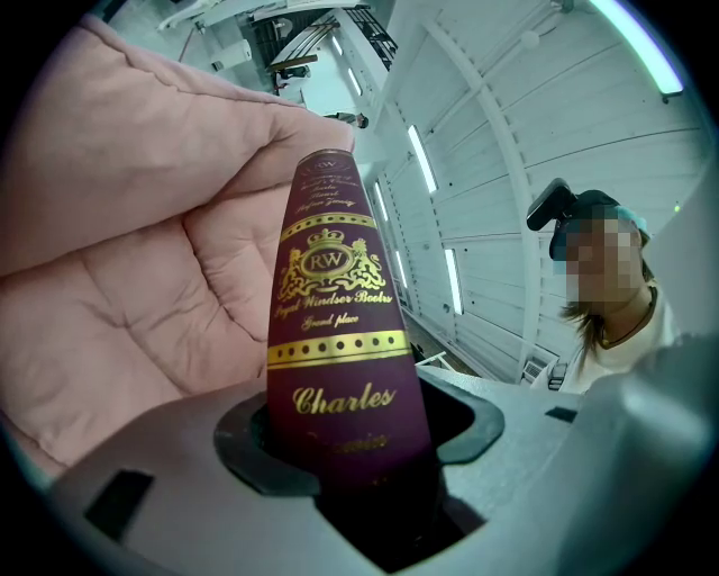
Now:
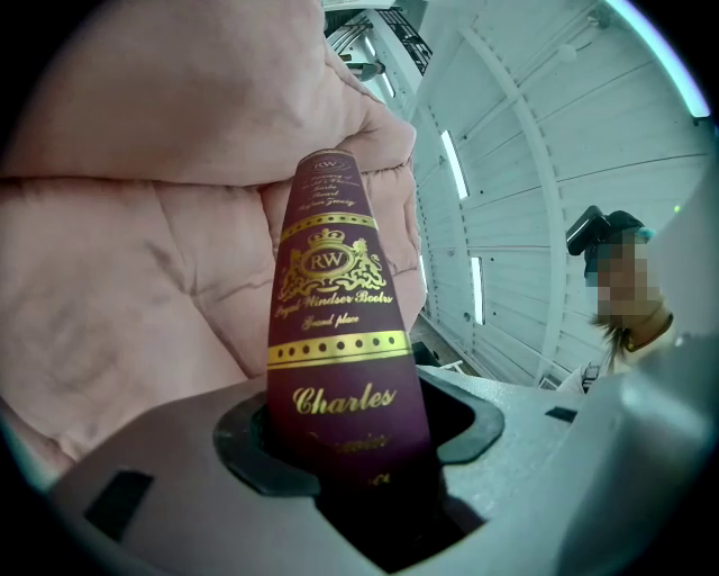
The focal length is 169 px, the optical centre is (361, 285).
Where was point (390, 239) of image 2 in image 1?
hidden
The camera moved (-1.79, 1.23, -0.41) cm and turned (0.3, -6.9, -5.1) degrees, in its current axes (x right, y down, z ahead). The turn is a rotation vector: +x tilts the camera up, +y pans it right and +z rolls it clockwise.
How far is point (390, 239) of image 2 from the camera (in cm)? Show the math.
In image 1: hidden, so can't triangulate
Depth ~ 52.0 cm
